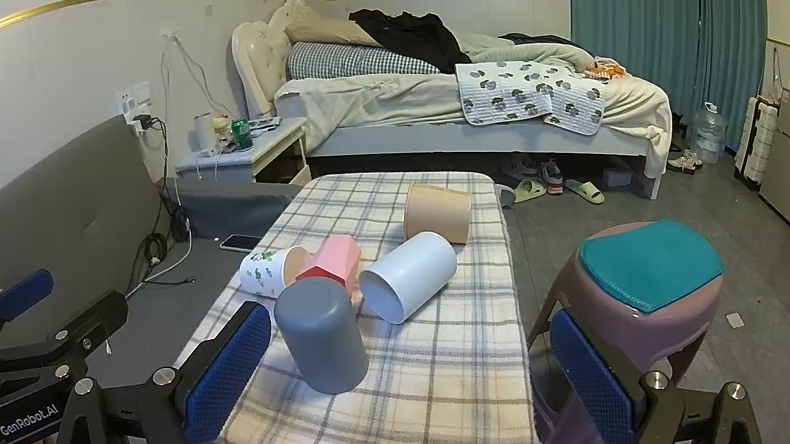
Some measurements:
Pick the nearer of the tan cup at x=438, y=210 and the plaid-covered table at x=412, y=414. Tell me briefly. Closer: the plaid-covered table
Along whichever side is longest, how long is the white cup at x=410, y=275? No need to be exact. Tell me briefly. close to 12 centimeters
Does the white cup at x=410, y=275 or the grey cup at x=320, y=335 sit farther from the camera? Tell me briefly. That would be the white cup.
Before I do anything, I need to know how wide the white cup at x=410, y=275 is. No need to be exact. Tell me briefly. 7 centimeters or so.
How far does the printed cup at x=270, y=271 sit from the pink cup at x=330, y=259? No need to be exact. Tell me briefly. Roughly 8 centimeters in a straight line.
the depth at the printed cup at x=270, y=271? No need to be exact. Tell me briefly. That's 37 centimeters.
